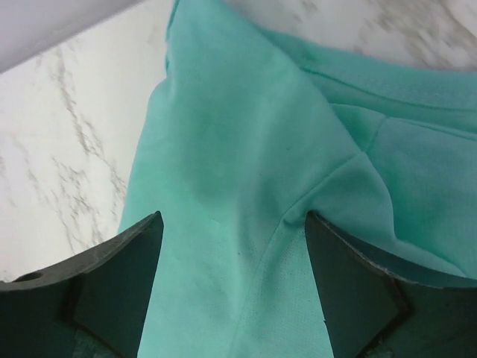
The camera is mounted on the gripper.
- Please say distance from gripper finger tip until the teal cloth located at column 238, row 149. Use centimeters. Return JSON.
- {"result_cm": 4.0}
